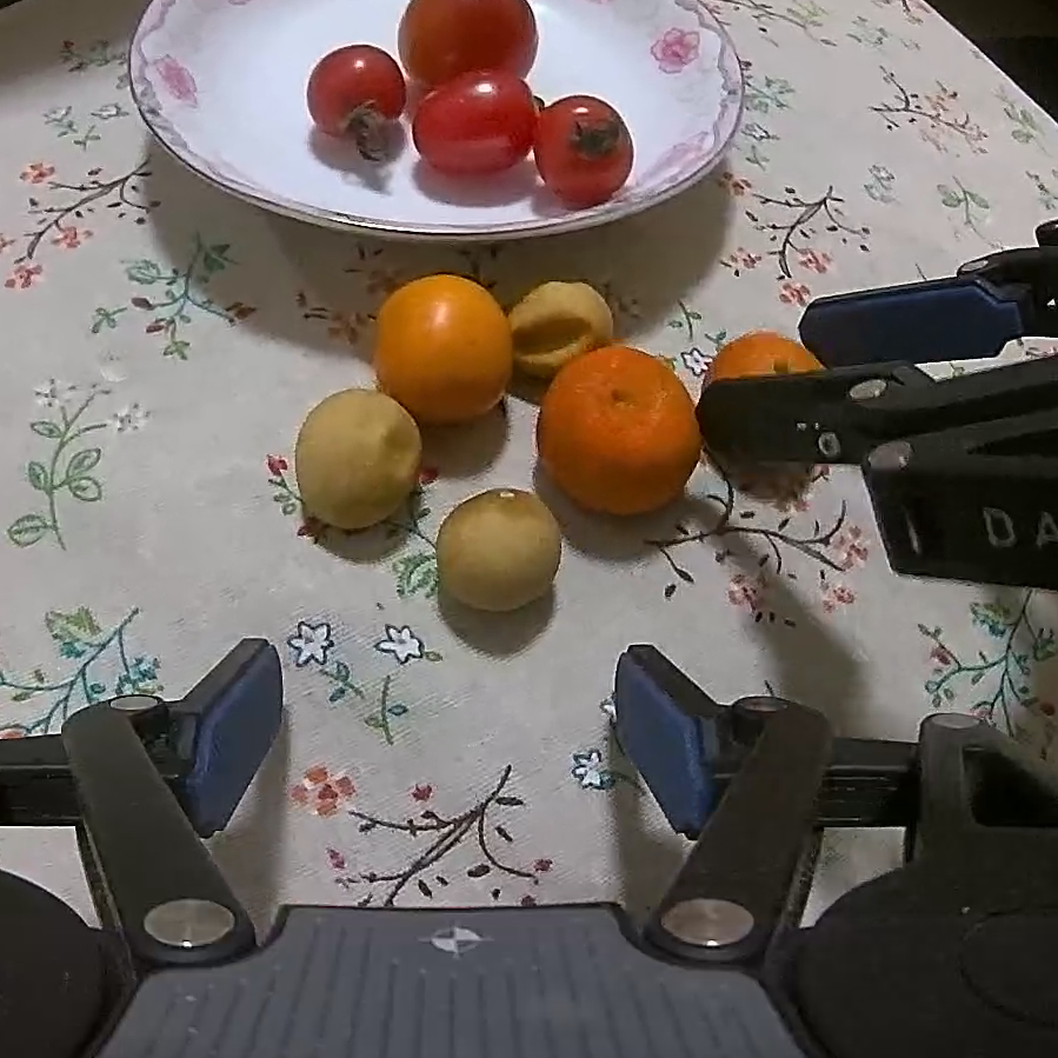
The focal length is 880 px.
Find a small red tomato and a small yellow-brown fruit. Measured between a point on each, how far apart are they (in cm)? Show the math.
Small red tomato: at (584, 150), depth ≈ 21.1 cm
Small yellow-brown fruit: at (354, 457), depth ≈ 18.0 cm
Gap in the image plane ≈ 9.4 cm
Depth gap = 21.1 − 18.0 = 3.1 cm
Total distance = √(gap in the image plane² + depth gap²) = √(9.4² + 3.1²) = 9.9 cm
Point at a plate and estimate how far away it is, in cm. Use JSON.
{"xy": [231, 38], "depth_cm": 25.9}
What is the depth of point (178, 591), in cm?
18.1
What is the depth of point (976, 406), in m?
0.12
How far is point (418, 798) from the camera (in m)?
0.16
